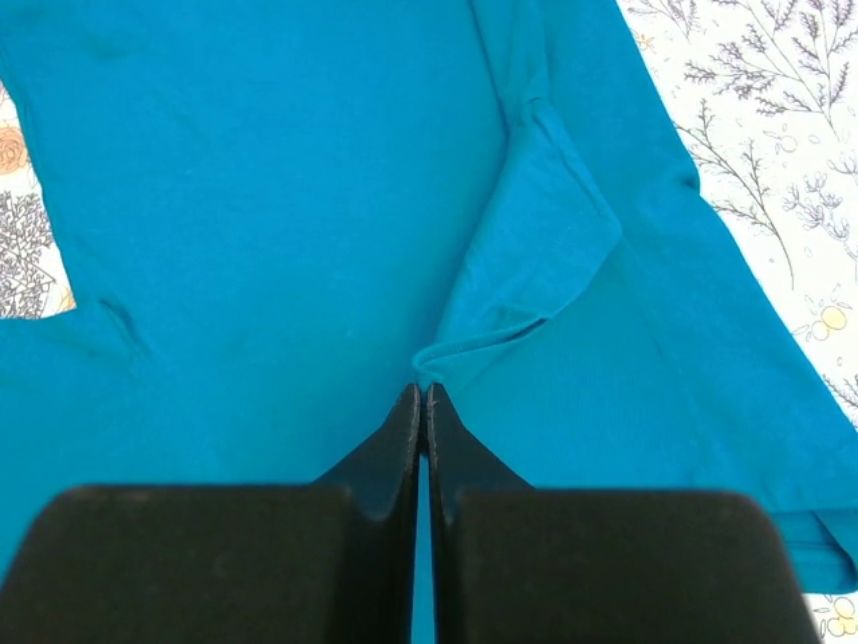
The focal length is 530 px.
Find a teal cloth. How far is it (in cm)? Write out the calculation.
Position in the image: (319, 201)
Edges: (77, 296), (763, 296)
Apparent span = 763 − 77 = 686 px
Real span ≈ 33.8 cm
Distance from the camera = focal length × real span / apparent span = 530 × 33.8 / 686 = 26.1 cm
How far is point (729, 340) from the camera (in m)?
0.252
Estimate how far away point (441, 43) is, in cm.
28.3
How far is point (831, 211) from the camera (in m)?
0.269
